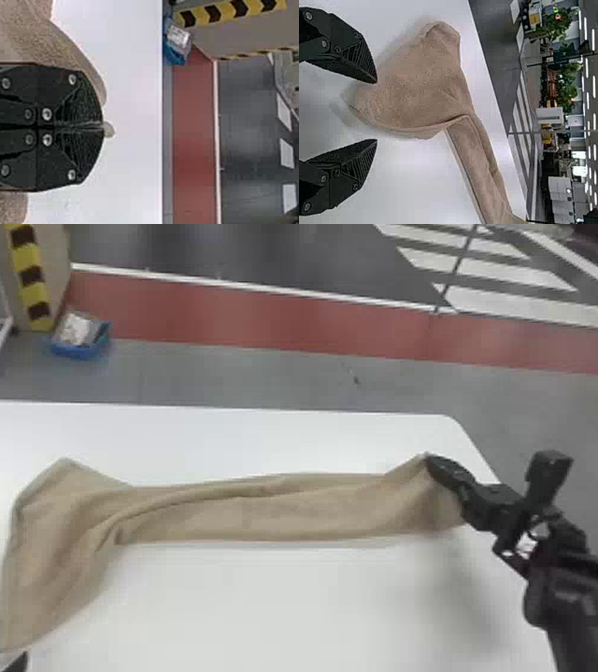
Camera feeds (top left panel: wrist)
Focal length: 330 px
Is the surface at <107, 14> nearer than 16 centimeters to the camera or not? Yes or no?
no
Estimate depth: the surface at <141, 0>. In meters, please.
0.431 meters
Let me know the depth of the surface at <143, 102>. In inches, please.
16.0 inches
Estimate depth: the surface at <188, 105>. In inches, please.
98.7 inches
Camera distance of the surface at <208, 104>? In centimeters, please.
288.6 centimeters
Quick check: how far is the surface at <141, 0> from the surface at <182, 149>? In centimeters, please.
196.7 centimeters
